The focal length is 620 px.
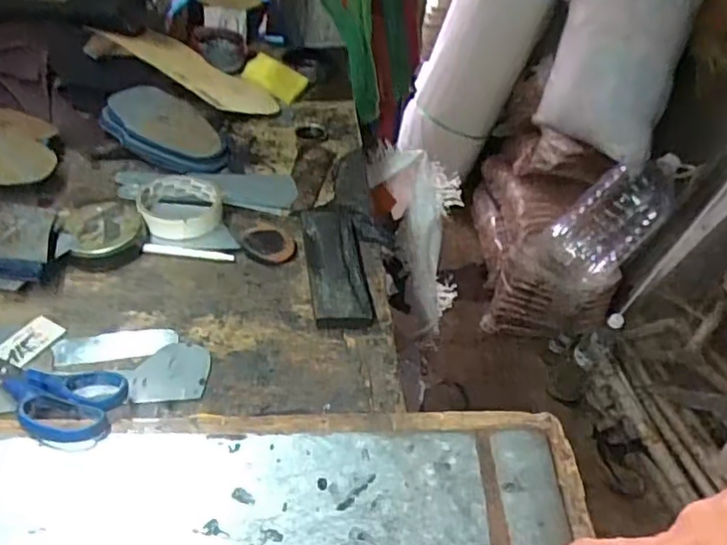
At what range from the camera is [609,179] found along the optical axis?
1.569 meters

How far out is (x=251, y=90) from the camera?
86.6cm

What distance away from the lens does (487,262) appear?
197.9 centimetres

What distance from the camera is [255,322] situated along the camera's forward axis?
1.834ft

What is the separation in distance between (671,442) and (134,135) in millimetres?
1433

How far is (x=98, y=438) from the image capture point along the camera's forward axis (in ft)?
1.431

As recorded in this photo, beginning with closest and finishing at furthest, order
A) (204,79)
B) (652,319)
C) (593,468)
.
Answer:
(204,79) < (593,468) < (652,319)

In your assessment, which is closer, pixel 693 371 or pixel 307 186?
pixel 307 186

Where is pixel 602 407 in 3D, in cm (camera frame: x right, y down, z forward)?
(62.4, 35.2, 162.5)

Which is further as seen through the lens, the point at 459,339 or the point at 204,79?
the point at 459,339

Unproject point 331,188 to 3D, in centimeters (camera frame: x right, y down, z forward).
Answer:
(-3.8, -10.0, 74.1)

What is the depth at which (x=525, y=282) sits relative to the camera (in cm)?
167.6

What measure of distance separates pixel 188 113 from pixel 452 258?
1.293 metres

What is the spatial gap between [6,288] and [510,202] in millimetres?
1621

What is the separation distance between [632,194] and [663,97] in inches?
13.61

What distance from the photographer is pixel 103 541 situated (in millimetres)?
391

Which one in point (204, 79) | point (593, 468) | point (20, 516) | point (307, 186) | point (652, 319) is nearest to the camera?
point (20, 516)

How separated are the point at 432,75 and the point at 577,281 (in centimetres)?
93.3

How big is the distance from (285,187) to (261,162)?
5.9 centimetres

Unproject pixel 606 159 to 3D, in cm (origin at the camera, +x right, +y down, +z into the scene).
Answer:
(72.1, -33.6, 184.9)

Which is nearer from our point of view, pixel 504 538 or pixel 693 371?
pixel 504 538

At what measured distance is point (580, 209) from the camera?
5.258 ft

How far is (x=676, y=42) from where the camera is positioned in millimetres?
1677
